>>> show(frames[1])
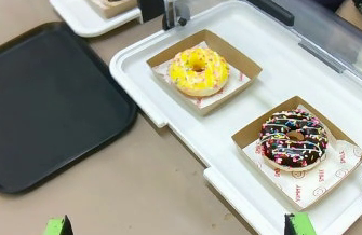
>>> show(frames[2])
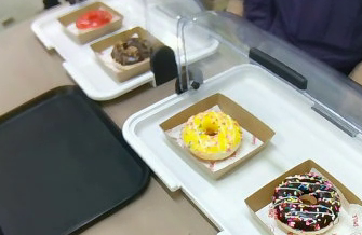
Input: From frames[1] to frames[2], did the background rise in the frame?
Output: no
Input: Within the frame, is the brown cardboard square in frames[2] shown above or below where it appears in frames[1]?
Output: below
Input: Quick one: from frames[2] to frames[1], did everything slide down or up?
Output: up
